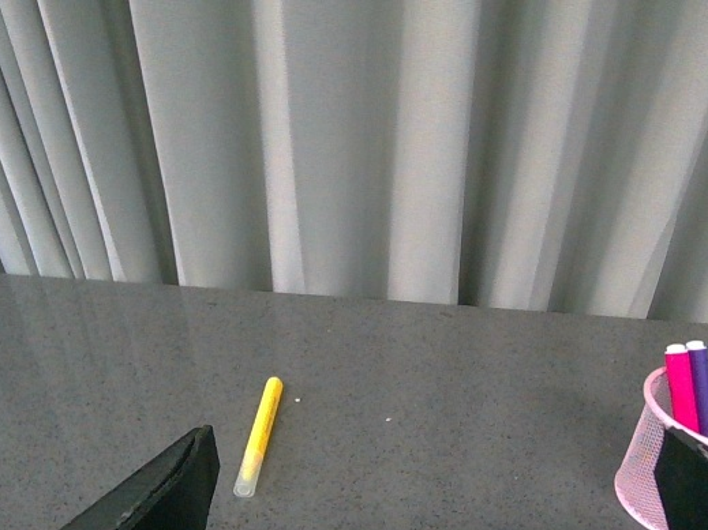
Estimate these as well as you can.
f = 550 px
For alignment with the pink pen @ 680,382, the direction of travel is right.
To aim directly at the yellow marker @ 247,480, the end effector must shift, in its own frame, down.
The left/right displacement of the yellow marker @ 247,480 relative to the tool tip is 10.9 cm to the left.
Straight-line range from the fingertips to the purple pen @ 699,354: 32.1 cm.
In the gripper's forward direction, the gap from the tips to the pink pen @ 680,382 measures 22.3 cm.
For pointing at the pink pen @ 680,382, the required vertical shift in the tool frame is down.
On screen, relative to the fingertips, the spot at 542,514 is lower.
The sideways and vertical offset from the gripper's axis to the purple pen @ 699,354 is 19.9 cm to the right and 11.9 cm down.
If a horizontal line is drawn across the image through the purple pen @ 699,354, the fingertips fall below it.
